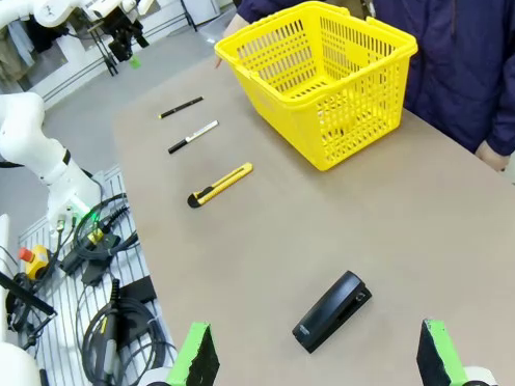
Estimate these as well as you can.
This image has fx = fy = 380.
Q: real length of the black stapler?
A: 0.112m
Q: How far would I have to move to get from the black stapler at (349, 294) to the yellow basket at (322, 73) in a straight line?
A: 0.584m
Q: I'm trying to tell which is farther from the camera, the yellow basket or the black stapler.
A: the yellow basket
